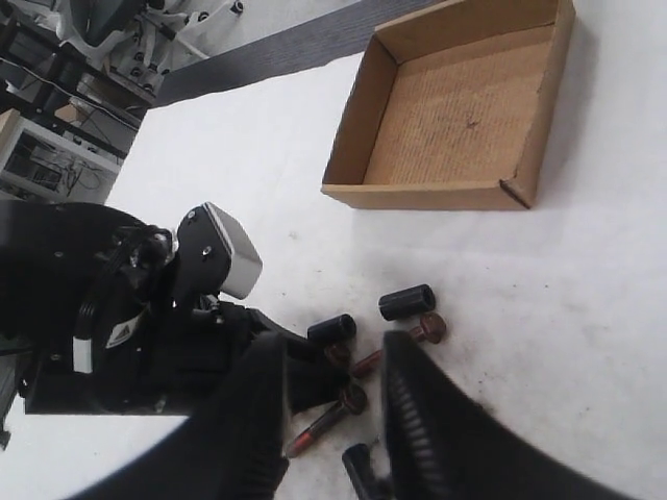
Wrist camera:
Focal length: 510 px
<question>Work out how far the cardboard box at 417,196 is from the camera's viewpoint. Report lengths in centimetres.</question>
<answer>34.3</answer>
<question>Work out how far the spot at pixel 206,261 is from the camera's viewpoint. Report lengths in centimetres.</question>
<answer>26.9</answer>
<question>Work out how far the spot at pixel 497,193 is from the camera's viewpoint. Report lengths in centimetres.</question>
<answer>29.8</answer>
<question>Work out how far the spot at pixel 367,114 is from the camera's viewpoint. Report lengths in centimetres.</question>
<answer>42.8</answer>
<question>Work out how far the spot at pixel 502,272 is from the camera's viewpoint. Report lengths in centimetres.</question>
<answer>31.1</answer>
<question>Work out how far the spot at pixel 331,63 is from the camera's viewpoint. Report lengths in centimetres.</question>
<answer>53.0</answer>
